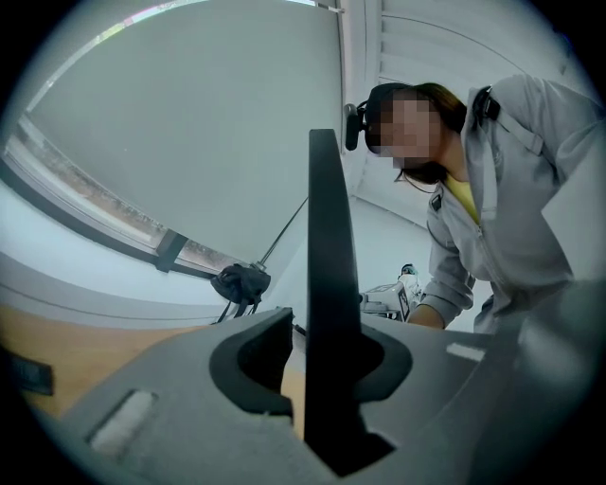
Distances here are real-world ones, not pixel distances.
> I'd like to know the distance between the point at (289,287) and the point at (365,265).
Around 1333 millimeters, point to point.
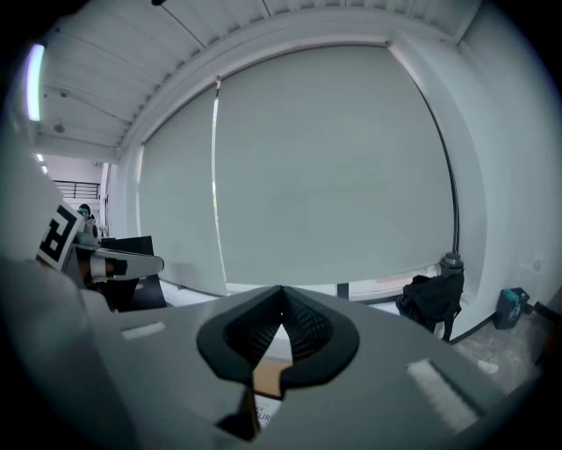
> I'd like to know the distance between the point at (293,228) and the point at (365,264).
Around 472 millimeters, point to point.
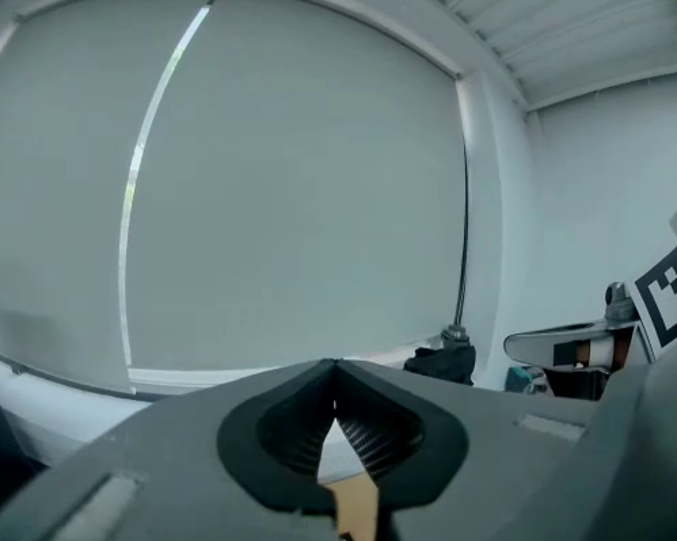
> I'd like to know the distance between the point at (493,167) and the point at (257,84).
Around 1374 millimeters, point to point.
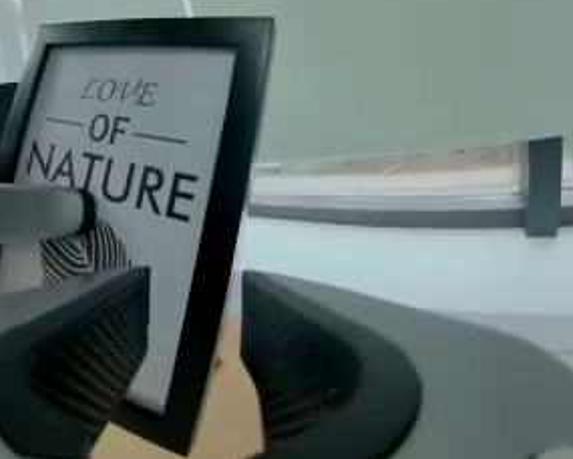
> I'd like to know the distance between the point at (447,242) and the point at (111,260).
Around 757 millimeters, point to point.
